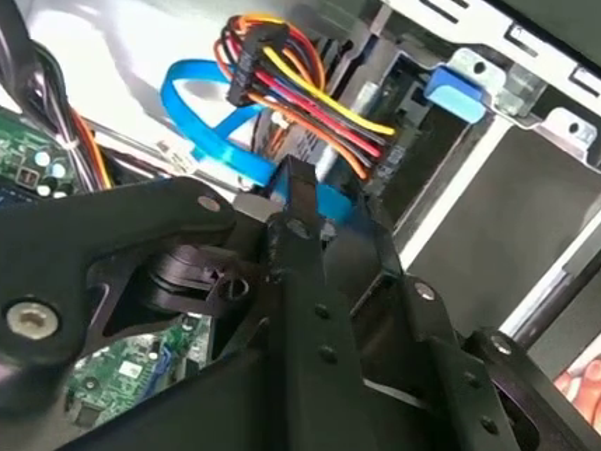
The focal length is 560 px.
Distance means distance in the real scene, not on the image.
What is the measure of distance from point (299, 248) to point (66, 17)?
0.772ft

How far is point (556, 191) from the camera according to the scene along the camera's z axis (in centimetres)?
21.5

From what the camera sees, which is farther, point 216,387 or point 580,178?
point 580,178

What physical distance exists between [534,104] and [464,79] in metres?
0.024

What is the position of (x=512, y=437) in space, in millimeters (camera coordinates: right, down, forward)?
(33, 33, 85)

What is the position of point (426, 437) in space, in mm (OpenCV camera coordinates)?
(20, 33, 87)

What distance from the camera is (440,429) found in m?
0.086

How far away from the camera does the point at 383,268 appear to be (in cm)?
13.0

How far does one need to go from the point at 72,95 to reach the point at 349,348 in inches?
10.60

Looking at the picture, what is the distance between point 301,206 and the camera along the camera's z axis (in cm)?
13.8

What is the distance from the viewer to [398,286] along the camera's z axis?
126 mm

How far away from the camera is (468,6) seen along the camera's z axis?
0.448 feet

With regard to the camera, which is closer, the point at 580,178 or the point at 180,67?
the point at 180,67

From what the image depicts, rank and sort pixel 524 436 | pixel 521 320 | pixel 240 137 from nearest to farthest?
pixel 524 436, pixel 521 320, pixel 240 137

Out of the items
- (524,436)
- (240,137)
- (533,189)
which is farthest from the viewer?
(240,137)

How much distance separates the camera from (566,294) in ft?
0.578

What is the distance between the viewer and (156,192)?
11.1cm

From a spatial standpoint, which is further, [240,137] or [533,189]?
[240,137]

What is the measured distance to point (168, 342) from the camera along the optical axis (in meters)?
0.360

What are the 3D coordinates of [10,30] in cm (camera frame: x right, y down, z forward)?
(-9.2, -6.2, 17.4)

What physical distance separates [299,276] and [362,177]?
7.1cm

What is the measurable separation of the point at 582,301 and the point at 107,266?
5.84 inches
